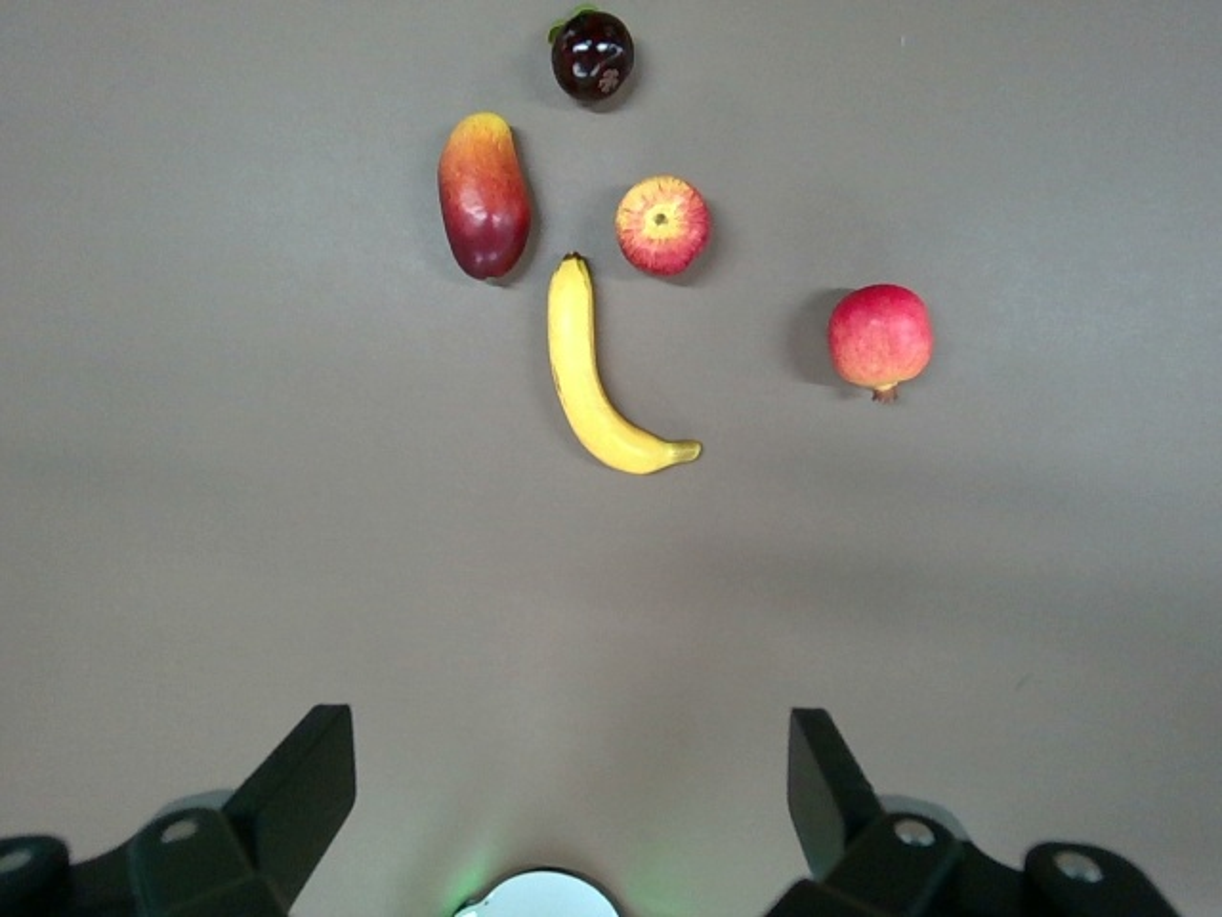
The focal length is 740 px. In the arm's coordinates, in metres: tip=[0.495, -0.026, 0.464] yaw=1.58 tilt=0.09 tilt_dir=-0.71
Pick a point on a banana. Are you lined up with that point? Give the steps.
Banana: at (625, 447)
Going straight down, the gripper lands at: (635, 460)
Error right in the image: about -0.008 m
Error up in the image: about 0.010 m
Image right, in the arm's axes = (cos(yaw), sin(yaw)) = (cos(1.58), sin(1.58)) = (-0.009, 1.000)
Image up, in the arm's axes = (-sin(yaw), cos(yaw)) = (-1.000, -0.009)
Move = error right * image right + error up * image up = -0.008 * (-0.009, 1.000) + 0.010 * (-1.000, -0.009) = (-0.010, -0.008) m
Goal = tip + move = (0.495, -0.026) + (-0.010, -0.008) = (0.485, -0.034) m
Length of the move = sqrt((-0.010)^2 + (-0.008)^2) = 0.013 m
Lined up (within 0.02 m)? 0.013 < 0.02, so yes
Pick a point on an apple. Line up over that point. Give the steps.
Apple: at (663, 220)
Going straight down, the gripper lands at: (635, 460)
Error right in the image: about 0.026 m
Error up in the image: about 0.180 m
Image right, in the arm's axes = (cos(yaw), sin(yaw)) = (cos(1.58), sin(1.58)) = (-0.009, 1.000)
Image up, in the arm's axes = (-sin(yaw), cos(yaw)) = (-1.000, -0.009)
Move = error right * image right + error up * image up = 0.026 * (-0.009, 1.000) + 0.180 * (-1.000, -0.009) = (-0.180, 0.024) m
Goal = tip + move = (0.495, -0.026) + (-0.180, 0.024) = (0.315, -0.002) m
Length of the move = sqrt((-0.180)^2 + 0.024^2) = 0.182 m
Already lined up (within 0.02 m)? 0.182 >= 0.02, so no
